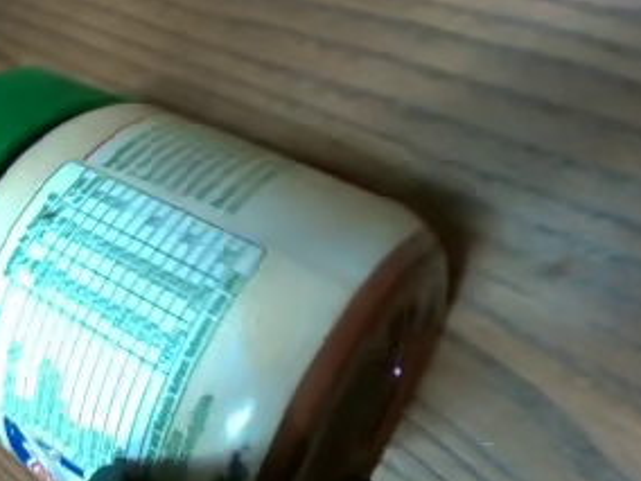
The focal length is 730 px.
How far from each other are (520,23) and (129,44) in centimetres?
8.9

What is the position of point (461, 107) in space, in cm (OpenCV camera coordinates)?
(2.7, -2.6, 14.3)

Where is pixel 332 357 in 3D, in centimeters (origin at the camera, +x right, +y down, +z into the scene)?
(0.1, 1.5, 9.3)

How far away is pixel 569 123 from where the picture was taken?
0.445ft

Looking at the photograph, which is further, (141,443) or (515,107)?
(515,107)

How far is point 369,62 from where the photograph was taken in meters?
0.15

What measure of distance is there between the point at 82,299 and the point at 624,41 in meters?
0.10

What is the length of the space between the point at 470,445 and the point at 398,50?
0.258ft

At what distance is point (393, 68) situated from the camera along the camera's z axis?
148 mm

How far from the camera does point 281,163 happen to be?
11.7 centimetres

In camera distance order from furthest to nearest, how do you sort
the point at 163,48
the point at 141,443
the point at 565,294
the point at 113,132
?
the point at 163,48 → the point at 565,294 → the point at 113,132 → the point at 141,443

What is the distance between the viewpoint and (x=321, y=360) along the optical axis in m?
0.09

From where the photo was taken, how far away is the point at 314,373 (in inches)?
3.62

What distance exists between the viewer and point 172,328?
0.10 metres

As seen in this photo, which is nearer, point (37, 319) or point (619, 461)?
point (37, 319)

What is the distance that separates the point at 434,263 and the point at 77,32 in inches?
4.45

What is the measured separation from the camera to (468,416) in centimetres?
14.5

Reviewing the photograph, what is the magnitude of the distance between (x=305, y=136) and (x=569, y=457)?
8.0 cm

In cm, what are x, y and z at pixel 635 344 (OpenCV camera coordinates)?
(5.5, 1.8, 13.3)

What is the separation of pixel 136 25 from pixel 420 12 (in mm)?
69

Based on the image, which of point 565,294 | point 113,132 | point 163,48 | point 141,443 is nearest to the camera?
point 141,443

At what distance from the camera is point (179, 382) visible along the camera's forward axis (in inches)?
3.65

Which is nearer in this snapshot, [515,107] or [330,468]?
[330,468]
